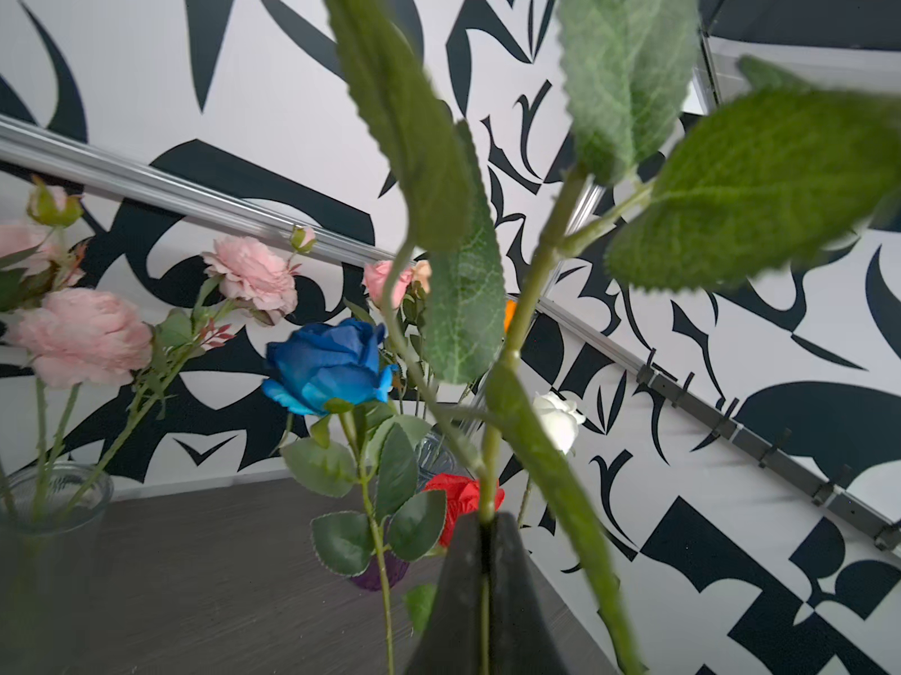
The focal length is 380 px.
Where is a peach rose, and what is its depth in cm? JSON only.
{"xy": [87, 338], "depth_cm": 26.8}
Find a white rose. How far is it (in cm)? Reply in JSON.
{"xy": [563, 420], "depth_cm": 30.9}
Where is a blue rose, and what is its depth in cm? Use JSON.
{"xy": [327, 359], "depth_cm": 19.5}
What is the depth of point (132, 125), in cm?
39.0
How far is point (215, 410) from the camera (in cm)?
58.8
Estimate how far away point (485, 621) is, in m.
0.074
